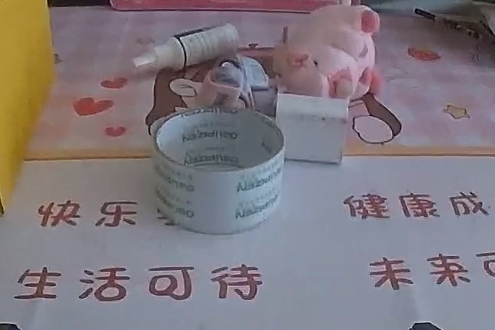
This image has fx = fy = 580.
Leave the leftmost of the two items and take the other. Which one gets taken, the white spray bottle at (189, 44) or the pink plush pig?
the pink plush pig
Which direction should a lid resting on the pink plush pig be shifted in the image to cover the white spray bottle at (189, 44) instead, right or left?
left
